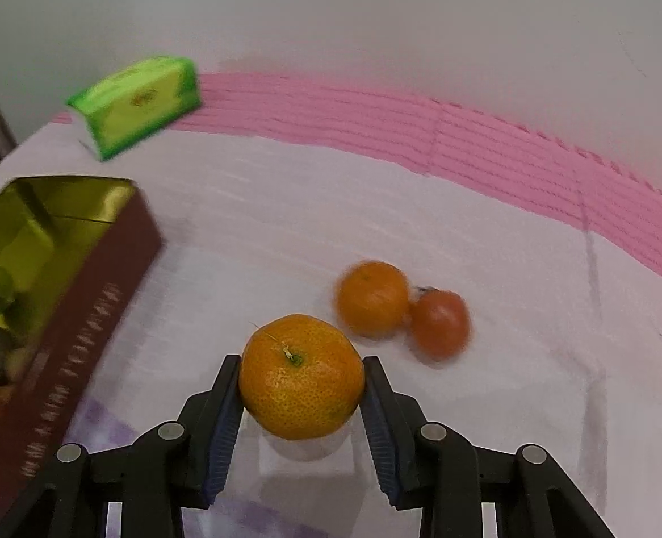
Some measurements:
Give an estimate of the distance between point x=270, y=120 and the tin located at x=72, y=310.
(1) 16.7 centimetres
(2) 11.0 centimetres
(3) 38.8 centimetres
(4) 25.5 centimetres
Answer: (4)
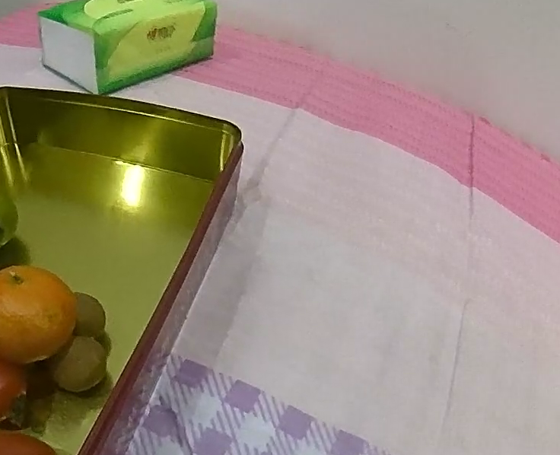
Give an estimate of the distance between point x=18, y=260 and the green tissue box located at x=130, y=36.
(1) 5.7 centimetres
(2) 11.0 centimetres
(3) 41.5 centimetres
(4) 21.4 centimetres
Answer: (4)
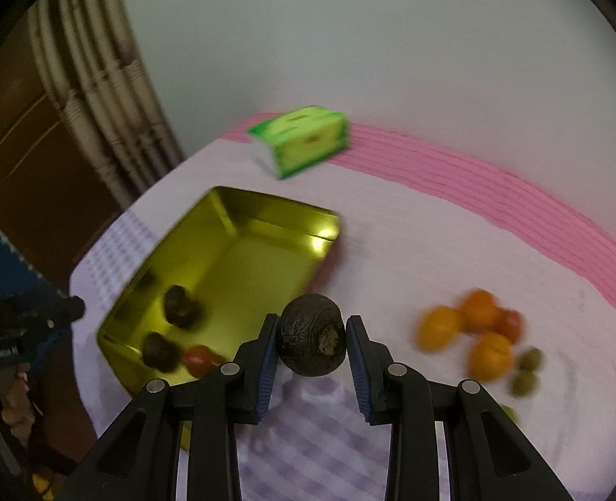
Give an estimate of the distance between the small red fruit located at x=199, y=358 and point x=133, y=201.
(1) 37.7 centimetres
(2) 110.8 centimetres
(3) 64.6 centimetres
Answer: (2)
